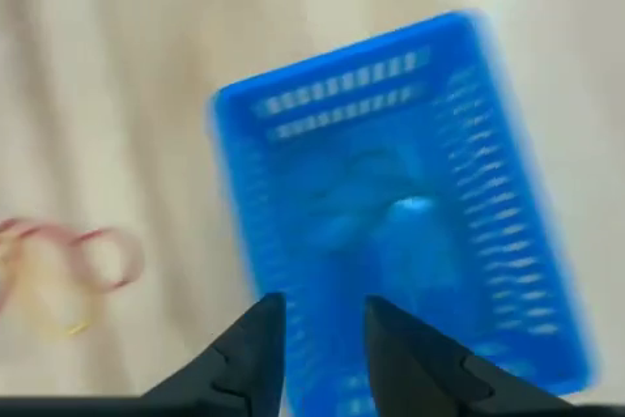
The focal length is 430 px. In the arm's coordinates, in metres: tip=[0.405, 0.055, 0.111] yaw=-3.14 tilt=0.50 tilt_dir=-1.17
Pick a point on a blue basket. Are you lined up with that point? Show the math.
Blue basket: at (383, 194)
Going straight down, the gripper lands at: (353, 293)
Error right in the image ≈ 0.016 m
Error up in the image ≈ 0.051 m
Image right, in the arm's axes = (cos(yaw), sin(yaw)) = (cos(-3.14), sin(-3.14)) = (-1.000, -0.002)
Image up, in the arm's axes = (-sin(yaw), cos(yaw)) = (0.002, -1.000)
Move = error right * image right + error up * image up = 0.016 * (-1.000, -0.002) + 0.051 * (0.002, -1.000) = (-0.016, -0.051) m
New position = tip + move = (0.405, 0.055) + (-0.016, -0.051) = (0.389, 0.004) m
Length of the move = sqrt((-0.016)^2 + (-0.051)^2) = 0.053 m
Lined up (within 0.02 m)? 0.053 >= 0.02, so no
